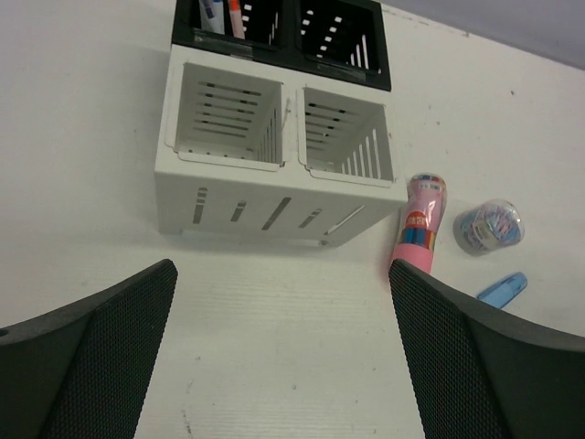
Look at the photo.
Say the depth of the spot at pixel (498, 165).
51.7 centimeters
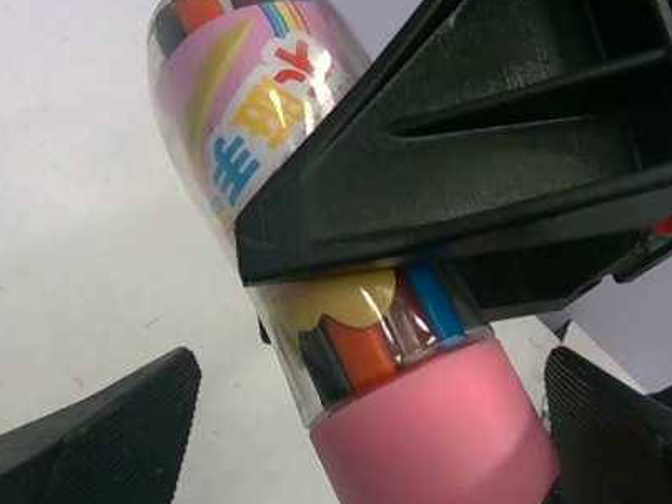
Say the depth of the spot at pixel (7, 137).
43.0 centimeters
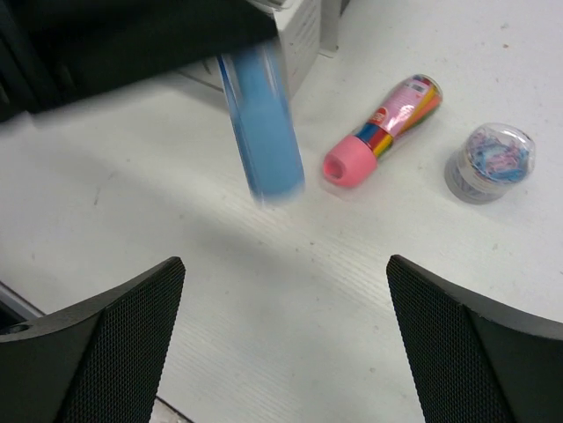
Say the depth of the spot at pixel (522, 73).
37.0 centimeters
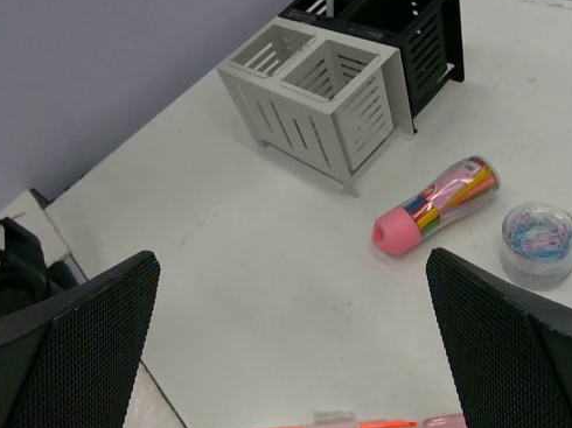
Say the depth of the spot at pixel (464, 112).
54.1 centimeters
